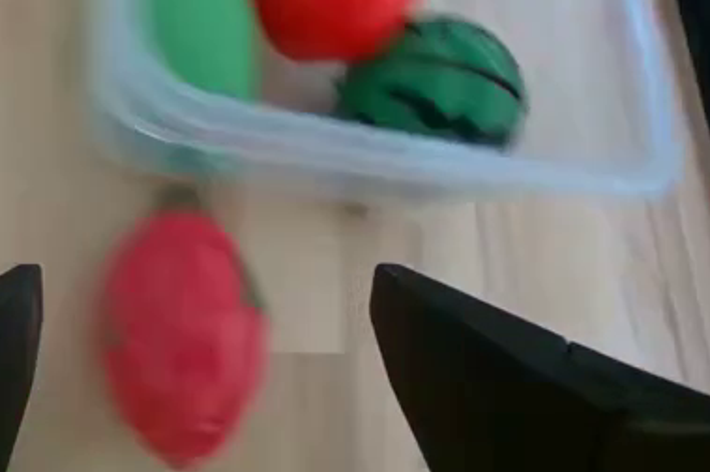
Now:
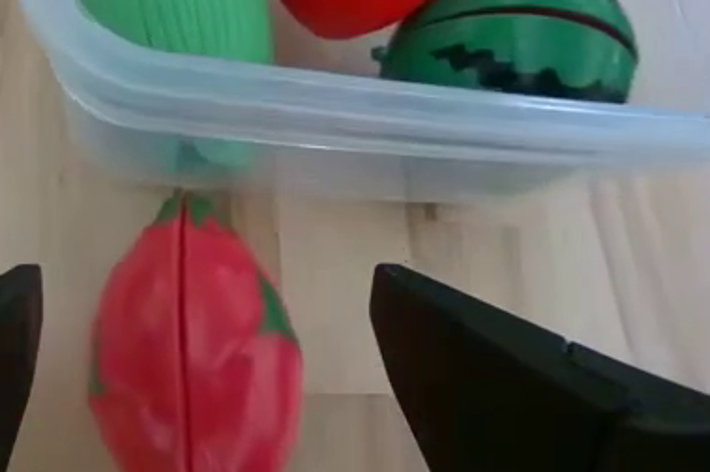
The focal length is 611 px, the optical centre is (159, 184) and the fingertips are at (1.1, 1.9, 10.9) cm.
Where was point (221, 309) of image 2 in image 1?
[209, 288]
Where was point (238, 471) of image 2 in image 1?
[216, 409]
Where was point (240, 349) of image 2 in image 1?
[222, 320]
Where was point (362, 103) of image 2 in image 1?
[337, 141]
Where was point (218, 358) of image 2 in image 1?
[205, 326]
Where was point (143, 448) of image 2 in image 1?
[142, 391]
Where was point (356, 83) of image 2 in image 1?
[335, 123]
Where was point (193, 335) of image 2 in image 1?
[185, 306]
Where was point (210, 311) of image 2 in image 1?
[200, 288]
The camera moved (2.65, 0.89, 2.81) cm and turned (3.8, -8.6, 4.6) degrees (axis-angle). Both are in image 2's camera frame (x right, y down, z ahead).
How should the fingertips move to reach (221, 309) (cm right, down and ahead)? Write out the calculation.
In image 1: (209, 288)
Lens distortion: small
With the camera's turn undone = (209, 288) rotated by (-3.8, 8.6, -4.6) degrees = (315, 325)
Shift in x = 315 - 221 = 94 px
Pixels from centre = 315 - 159 = 156 px
Depth = (focal length * move right - pixels from centre * move ahead) / shift = (611 * 2.65 - 156 * 2.81) / 94 = (1619.15 - 438.36) / 94 = 1180.79 / 94 = 12.6 cm
Right of the camera = (x - centre x) * depth / focal length = (221 - 159) * 12.6 / 611 = 1.3 cm
Down from the camera = (y - centre y) * depth / focal length = (309 - 184) * 12.6 / 611 = 2.6 cm
Offset = (right, down, depth) - fingertips = (1.3, 2.6, 12.6) - (1.1, 1.9, 10.9) = (0.2, 0.7, 1.7) cm
Between the fingers? maybe
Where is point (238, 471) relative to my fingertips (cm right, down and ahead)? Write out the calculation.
In image 1: (216, 409)
Lens distortion: small
With the camera's turn undone = (216, 409) rotated by (-3.8, 8.6, -4.6) degrees = (334, 454)
Shift in x = 334 - 238 = 96 px
Pixels from centre = 334 - 159 = 175 px
Depth = (focal length * move right - pixels from centre * move ahead) / shift = (611 * 2.65 - 175 * 2.81) / 96 = (1619.15 - 491.75) / 96 = 1127.4 / 96 = 11.7 cm
Right of the camera = (x - centre x) * depth / focal length = (238 - 159) * 11.7 / 611 = 1.5 cm
Down from the camera = (y - centre y) * depth / focal length = (471 - 184) * 11.7 / 611 = 5.5 cm
Offset = (right, down, depth) - fingertips = (1.5, 5.5, 11.7) - (1.1, 1.9, 10.9) = (0.4, 3.6, 0.8) cm
Between the fingers? no
